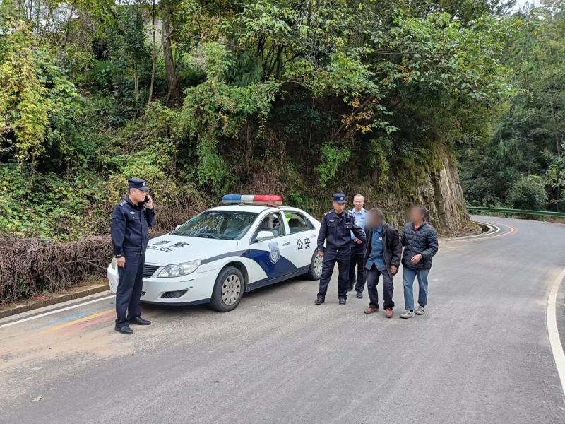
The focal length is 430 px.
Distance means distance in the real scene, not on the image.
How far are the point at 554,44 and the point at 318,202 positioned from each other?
33264mm

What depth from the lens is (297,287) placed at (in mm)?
8250

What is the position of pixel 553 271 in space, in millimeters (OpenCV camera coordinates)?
(6842, 1490, 10930)

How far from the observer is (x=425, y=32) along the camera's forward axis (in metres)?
13.3

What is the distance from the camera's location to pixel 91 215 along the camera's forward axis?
9.80 metres

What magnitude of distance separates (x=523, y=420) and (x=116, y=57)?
16.7m

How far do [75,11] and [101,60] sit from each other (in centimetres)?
260

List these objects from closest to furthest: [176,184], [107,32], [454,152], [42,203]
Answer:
[42,203], [176,184], [107,32], [454,152]

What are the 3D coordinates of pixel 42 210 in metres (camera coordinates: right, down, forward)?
(-5.19, -0.02, 9.34)

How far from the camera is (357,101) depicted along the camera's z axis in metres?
14.1

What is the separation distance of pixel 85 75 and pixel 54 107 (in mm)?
6674

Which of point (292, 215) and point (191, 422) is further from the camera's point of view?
point (292, 215)

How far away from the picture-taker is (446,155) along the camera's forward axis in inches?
868

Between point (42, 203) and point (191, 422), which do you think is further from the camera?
point (42, 203)

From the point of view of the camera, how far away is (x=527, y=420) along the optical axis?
358 centimetres

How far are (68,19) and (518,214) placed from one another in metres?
33.9

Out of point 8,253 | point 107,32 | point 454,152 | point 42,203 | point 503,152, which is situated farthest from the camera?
point 503,152

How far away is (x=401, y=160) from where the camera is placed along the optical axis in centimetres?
1819

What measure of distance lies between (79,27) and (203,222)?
39.2 feet

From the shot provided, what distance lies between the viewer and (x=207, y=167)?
12.1 metres

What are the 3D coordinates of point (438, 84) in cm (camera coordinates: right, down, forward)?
(510, -415, 1409)

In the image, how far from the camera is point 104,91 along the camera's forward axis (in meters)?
15.8

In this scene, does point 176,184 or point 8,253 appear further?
point 176,184
